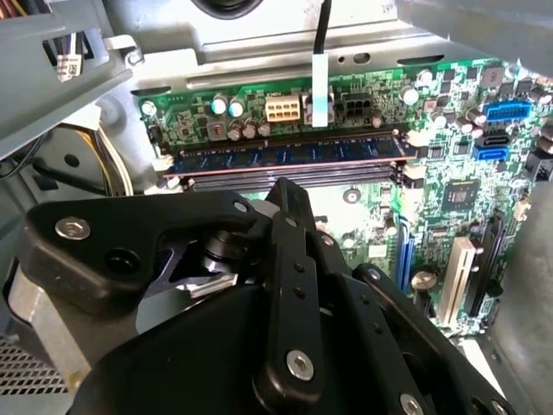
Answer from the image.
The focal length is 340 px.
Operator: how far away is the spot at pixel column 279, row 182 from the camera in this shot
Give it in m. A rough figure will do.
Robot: The depth is 0.15 metres.
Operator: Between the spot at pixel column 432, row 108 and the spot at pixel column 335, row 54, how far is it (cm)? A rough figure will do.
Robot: Roughly 6 centimetres.
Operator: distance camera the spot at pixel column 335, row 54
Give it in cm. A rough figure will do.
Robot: It's 19 centimetres away.
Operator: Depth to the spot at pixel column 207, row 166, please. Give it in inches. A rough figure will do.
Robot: The spot at pixel column 207, row 166 sits about 8 inches away.
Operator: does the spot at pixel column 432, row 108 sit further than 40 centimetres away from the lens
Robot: no
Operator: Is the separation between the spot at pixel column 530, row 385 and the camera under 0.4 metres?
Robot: yes
